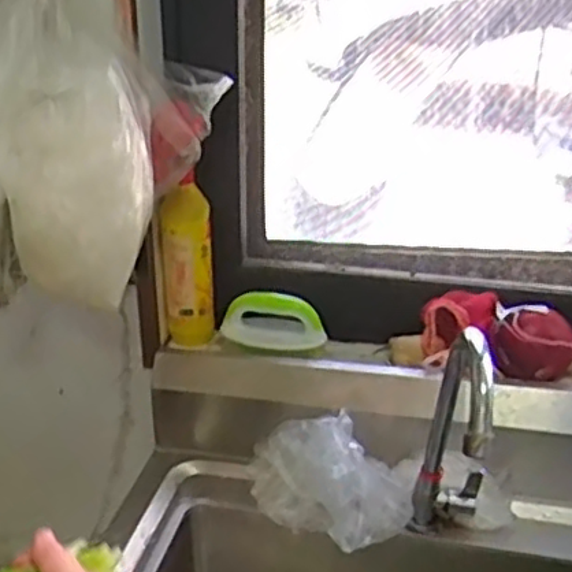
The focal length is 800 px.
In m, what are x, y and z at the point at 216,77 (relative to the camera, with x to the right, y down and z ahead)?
(-0.078, -0.233, 0.912)

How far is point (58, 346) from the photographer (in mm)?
1019

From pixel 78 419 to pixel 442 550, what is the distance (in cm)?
49.4

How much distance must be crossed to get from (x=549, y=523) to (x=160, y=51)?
677 millimetres

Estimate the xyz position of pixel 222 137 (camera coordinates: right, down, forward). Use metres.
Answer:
(-0.076, -0.175, 0.956)

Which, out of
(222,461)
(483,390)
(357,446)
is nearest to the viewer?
(483,390)

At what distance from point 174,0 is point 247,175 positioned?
0.714ft

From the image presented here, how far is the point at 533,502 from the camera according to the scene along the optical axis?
901 millimetres

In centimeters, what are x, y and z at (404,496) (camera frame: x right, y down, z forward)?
(12.4, 22.1, 84.6)

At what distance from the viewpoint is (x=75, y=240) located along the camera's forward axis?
71.6cm

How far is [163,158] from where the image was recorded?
2.887 ft

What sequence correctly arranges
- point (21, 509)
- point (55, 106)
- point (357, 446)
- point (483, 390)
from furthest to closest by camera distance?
point (21, 509) > point (357, 446) > point (55, 106) > point (483, 390)

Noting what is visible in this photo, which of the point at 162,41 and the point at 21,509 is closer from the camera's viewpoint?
the point at 162,41

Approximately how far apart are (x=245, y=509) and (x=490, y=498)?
0.264 metres

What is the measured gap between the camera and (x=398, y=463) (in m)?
0.875

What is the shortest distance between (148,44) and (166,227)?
0.207m

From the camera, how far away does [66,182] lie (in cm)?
68.7

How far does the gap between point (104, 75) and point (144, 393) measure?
1.422ft

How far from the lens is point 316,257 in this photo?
101.6 cm

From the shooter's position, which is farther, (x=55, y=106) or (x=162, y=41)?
(x=162, y=41)

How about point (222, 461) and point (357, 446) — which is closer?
point (357, 446)

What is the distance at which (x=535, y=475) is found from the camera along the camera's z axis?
93.6cm

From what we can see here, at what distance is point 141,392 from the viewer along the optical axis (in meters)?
1.015
